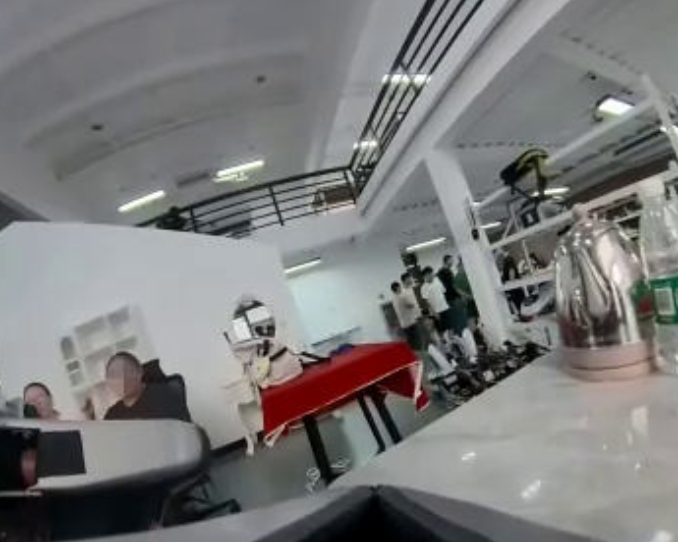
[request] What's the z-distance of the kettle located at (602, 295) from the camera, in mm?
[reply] 287 mm
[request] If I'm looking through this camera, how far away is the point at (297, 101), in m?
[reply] 6.253 m
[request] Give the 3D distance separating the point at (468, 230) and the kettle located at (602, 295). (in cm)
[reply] 289.1 cm
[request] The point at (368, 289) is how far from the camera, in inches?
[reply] 252.0 in
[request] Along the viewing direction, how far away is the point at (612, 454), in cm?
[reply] 16.1 cm
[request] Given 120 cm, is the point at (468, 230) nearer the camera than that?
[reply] No
